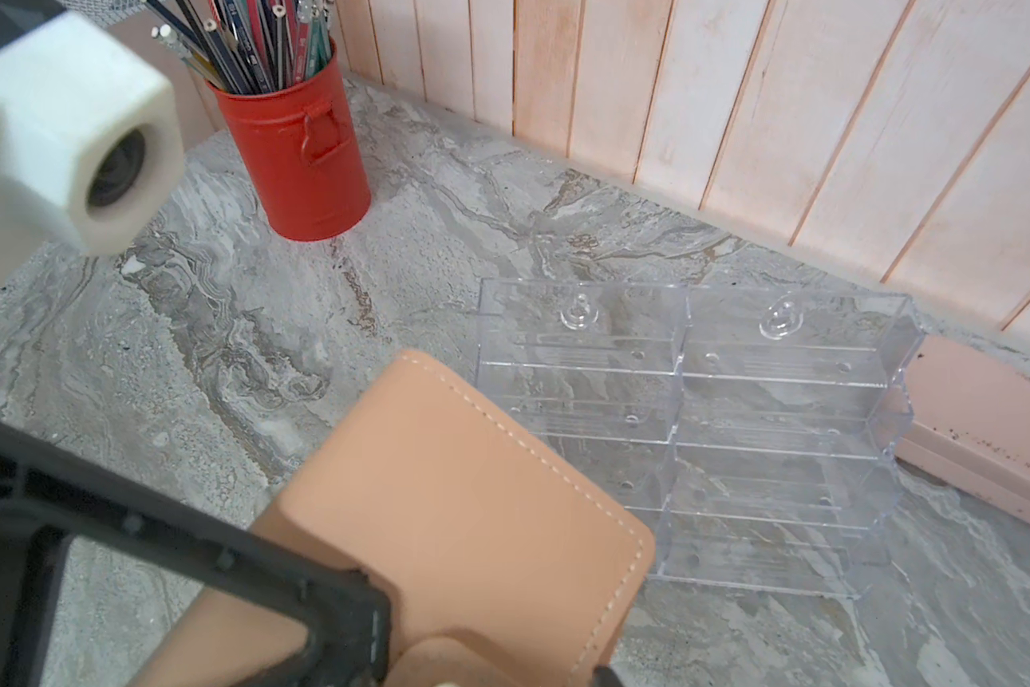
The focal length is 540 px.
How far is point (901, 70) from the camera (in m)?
0.330
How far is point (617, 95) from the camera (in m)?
0.451
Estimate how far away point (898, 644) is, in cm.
26.0
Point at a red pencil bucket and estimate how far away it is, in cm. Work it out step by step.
Position in the image: (294, 131)
Endpoints: (279, 92), (319, 239)
Apparent span = √((319 − 279)² + (239 − 92)²) = 152 px
Actual span ≈ 10.8 cm
Depth = focal length × actual span / apparent span = 540 × 10.8 / 152 = 38.4 cm
